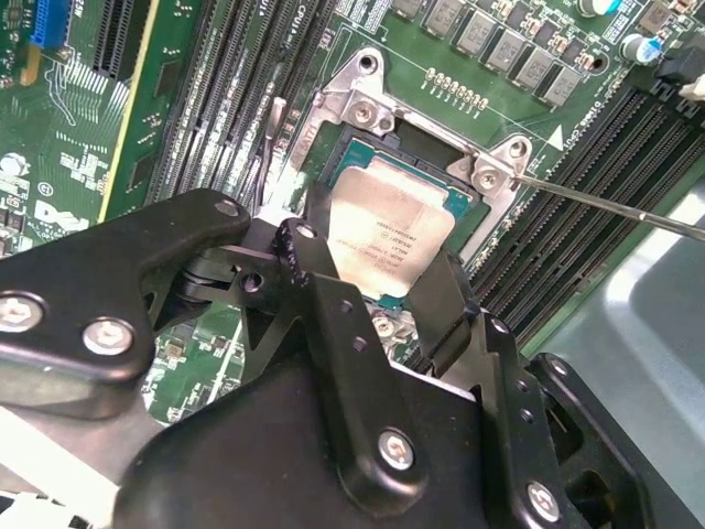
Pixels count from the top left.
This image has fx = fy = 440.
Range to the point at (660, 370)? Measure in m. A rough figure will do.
about 0.14 meters
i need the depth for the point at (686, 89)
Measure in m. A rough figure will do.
about 0.12 meters
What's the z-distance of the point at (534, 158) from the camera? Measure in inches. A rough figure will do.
about 6 inches
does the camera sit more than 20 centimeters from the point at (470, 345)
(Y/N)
N
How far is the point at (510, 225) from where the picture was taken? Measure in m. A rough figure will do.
about 0.16 meters
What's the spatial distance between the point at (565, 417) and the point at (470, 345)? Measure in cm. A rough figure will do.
about 3 centimeters
